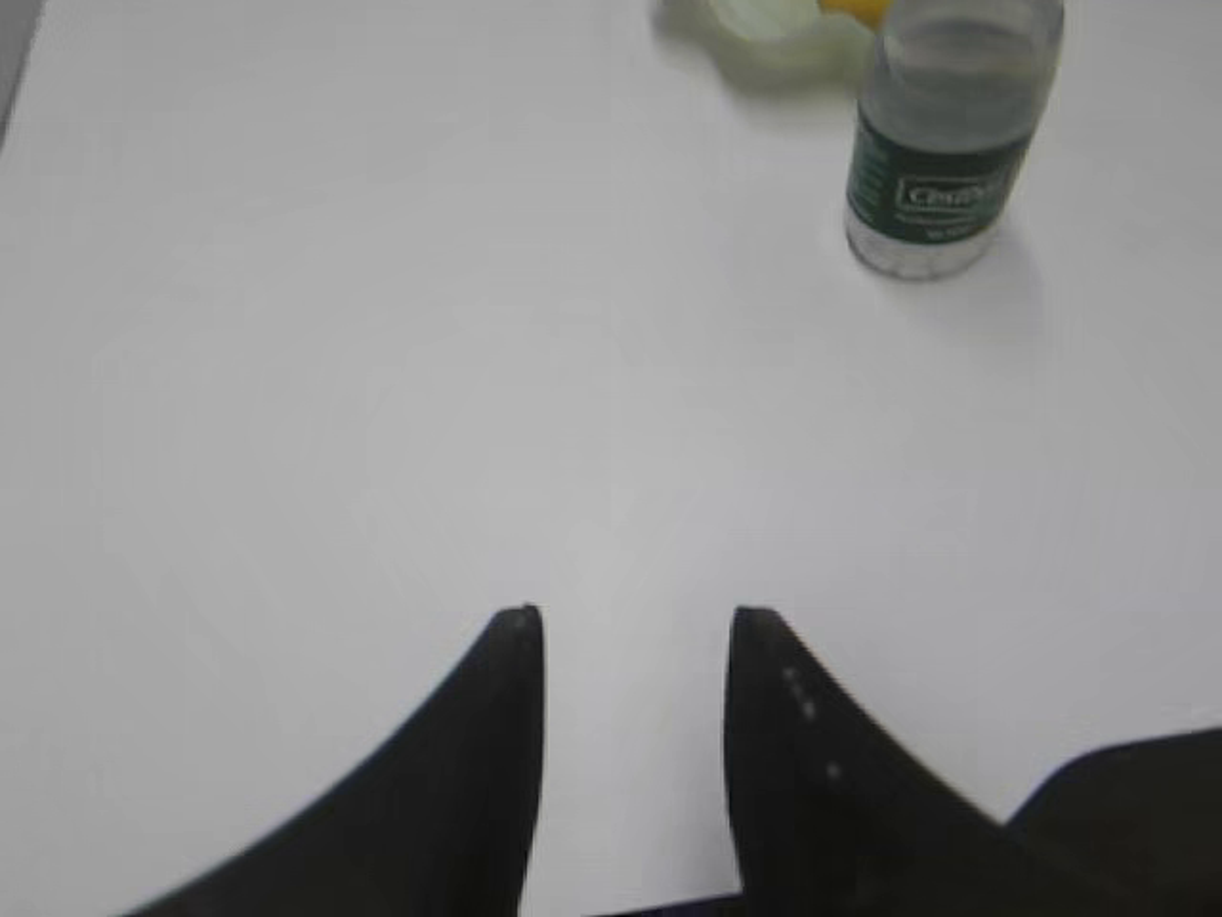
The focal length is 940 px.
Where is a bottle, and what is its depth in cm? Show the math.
Pixel: (957, 86)
Edges: (859, 104), (1025, 151)
Size in pixels = sqrt((1025 - 859)**2 + (151 - 104)**2) = 173 px
Physical size ~ 5.9 cm
Depth = focal length * physical size / size in pixels = 940 * 5.9 / 173 = 32.1 cm
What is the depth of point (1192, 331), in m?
0.36
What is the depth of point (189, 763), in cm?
32.8
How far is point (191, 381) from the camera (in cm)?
40.6
